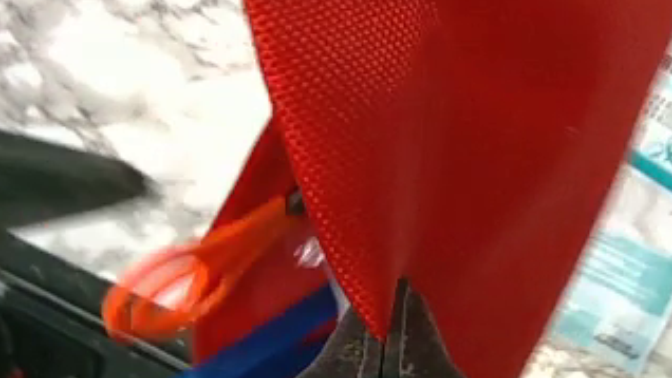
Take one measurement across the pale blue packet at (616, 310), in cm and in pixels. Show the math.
Physical size: about 5.8 cm
Edge pixels: (596, 356), (645, 246)
Size in the image = sqrt((645 - 596)^2 + (356 - 246)^2) = 120 px
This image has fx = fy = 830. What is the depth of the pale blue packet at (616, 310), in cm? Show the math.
Distance from the camera = focal length * physical size / size in the image = 830 * 5.8 / 120 = 40.1 cm
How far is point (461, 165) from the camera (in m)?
0.146
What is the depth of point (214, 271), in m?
0.188
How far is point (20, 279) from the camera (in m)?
0.588
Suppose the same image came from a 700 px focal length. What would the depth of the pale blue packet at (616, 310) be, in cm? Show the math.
Distance from the camera = focal length * physical size / size in the image = 700 * 5.8 / 120 = 33.8 cm
